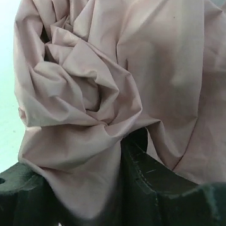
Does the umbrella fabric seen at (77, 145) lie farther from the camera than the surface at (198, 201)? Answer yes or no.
yes
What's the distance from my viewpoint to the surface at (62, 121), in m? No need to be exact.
The surface at (62, 121) sits about 0.09 meters away.
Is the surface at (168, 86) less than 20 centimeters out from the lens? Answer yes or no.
yes
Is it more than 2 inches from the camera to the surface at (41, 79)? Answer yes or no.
yes
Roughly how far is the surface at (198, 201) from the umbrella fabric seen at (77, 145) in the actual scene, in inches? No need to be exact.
Just about 2 inches.
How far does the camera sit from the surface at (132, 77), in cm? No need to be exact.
11 centimeters from the camera.
